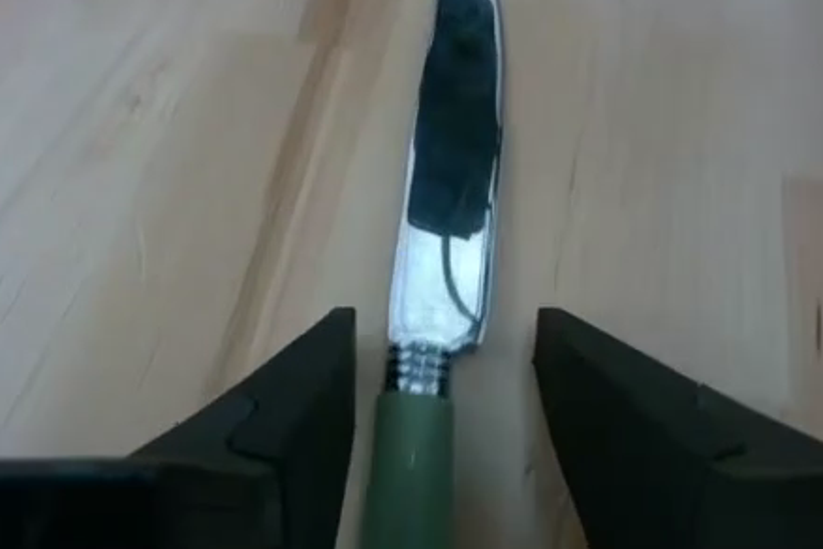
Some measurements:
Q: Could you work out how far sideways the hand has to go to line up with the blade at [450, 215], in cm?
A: 0.1 centimeters to the left to line up with the blade.
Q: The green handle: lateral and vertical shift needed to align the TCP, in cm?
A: Shift it 0.8 centimeters to the left and 0.9 centimeters down.
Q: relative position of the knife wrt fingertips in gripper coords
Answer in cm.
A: Head 0.3 centimeters to the left, 1.4 centimeters up and 1.1 centimeters back.
